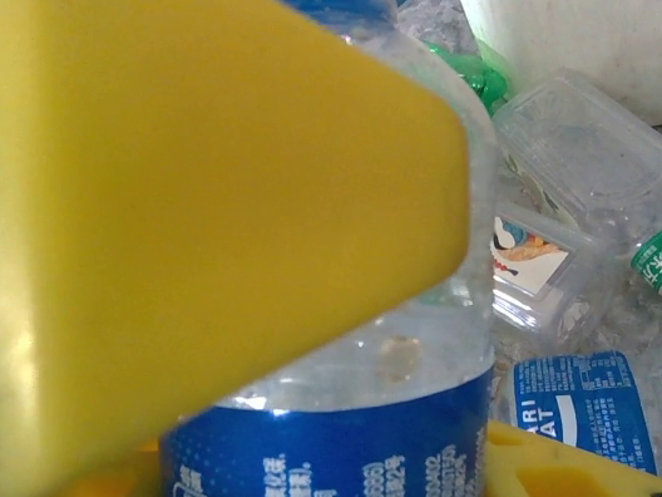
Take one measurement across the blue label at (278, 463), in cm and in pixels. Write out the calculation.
Physical span ≈ 4.1 cm
Endpoints: (162, 463), (483, 463)
Span in pixels = 483 - 162 = 321 px
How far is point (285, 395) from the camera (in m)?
0.051
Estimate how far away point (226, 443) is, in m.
0.053
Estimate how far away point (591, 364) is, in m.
0.205
